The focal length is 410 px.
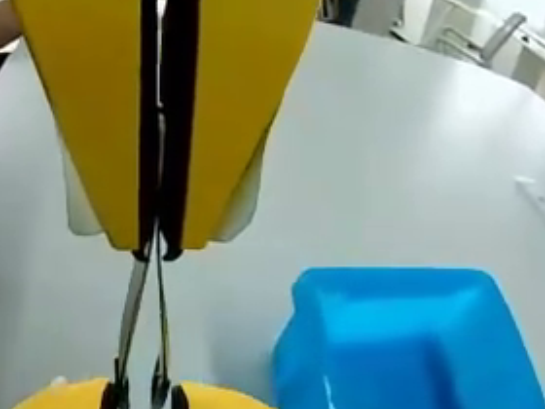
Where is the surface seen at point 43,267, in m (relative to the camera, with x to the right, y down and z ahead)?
(-0.116, 0.034, 0.187)

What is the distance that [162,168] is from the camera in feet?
0.20

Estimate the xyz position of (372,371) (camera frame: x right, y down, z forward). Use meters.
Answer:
(0.056, 0.083, 0.198)

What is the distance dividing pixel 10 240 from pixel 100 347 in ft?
0.28

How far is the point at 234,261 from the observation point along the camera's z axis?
23.1 centimetres

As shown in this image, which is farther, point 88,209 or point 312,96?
point 312,96

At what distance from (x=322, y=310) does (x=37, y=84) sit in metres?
0.32

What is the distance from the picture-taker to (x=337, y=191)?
31.2cm

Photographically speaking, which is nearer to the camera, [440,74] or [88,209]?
[88,209]

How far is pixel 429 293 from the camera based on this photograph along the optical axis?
198 mm

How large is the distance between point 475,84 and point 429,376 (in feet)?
2.29

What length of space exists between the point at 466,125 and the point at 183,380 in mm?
505

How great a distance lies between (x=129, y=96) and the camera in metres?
0.05

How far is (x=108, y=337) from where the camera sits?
0.17 meters

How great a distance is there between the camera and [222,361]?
0.18 m

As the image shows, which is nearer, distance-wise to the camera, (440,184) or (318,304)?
(318,304)

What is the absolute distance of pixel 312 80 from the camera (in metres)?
0.47
